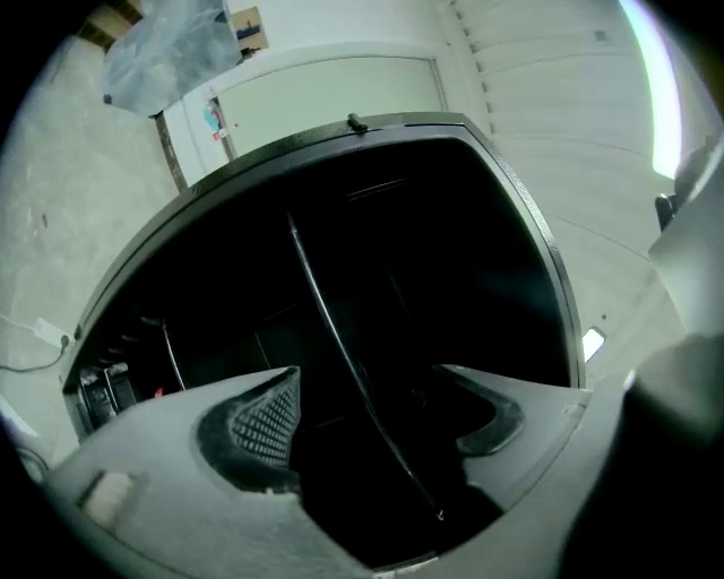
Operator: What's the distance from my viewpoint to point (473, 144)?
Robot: 10.3 centimeters.
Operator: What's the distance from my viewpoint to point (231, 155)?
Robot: 96.6 centimeters.
